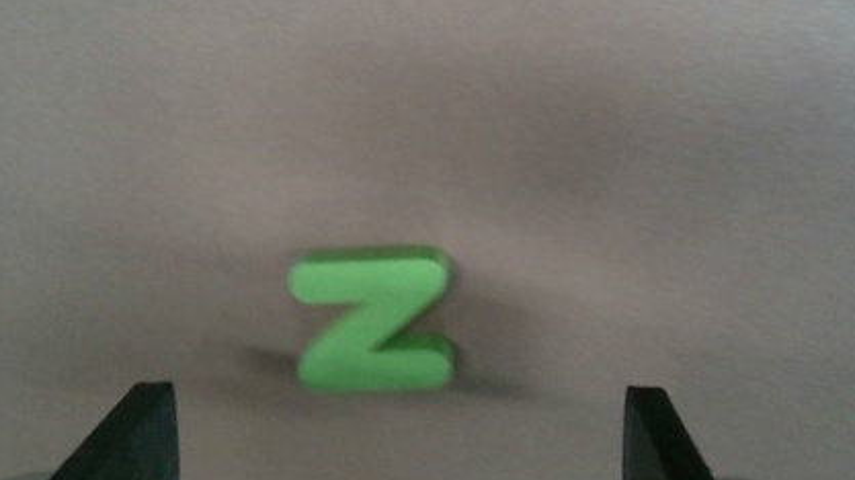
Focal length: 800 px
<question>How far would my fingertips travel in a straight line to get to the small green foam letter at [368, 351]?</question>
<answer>0.018 m</answer>
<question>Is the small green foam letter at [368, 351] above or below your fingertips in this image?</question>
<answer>above</answer>
